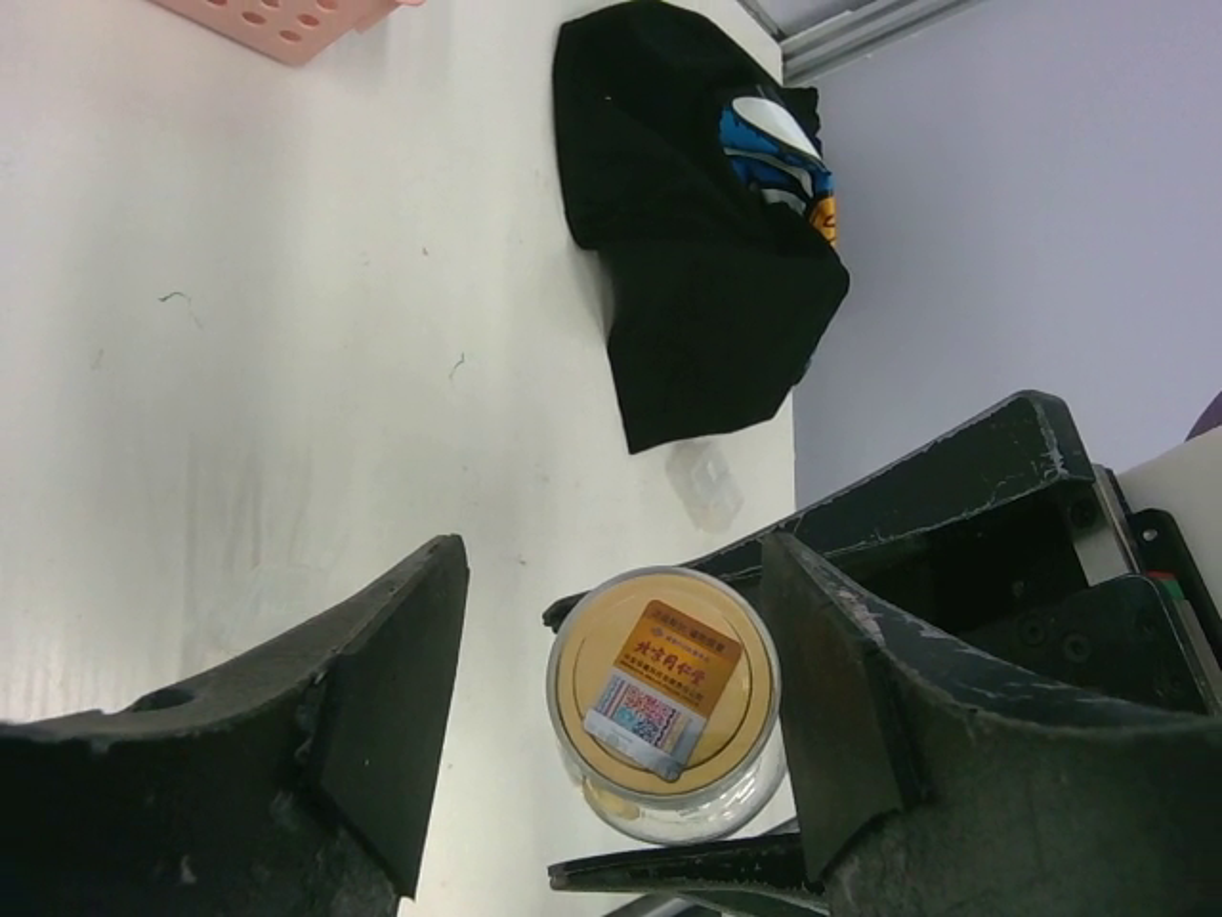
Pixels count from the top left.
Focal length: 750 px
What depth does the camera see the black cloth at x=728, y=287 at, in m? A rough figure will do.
That's 0.47 m.

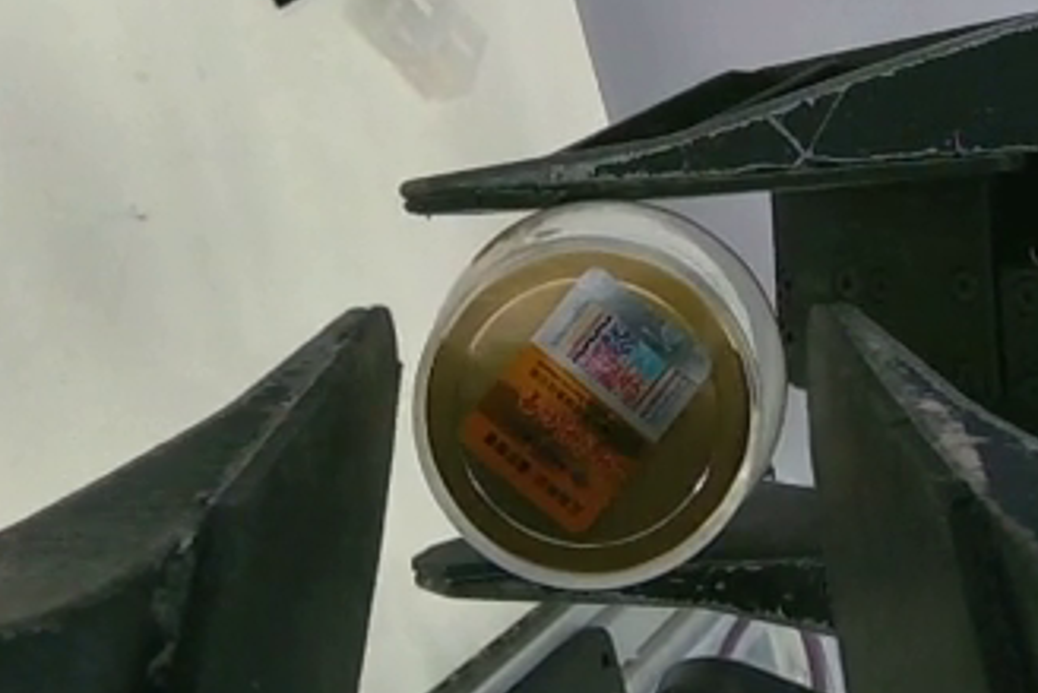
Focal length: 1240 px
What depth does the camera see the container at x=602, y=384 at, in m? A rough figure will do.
That's 0.14 m.

